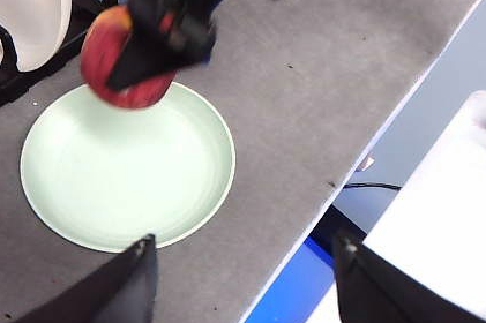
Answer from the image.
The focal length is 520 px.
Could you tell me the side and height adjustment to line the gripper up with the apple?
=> It needs 94 millimeters to the left and 19 millimeters up.
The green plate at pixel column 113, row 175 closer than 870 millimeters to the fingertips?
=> Yes
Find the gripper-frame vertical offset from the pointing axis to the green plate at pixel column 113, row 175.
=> The up/down move of the end effector in its own frame that lines it up with the green plate at pixel column 113, row 175 is 134 millimeters down.
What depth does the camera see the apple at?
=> About 367 millimeters.
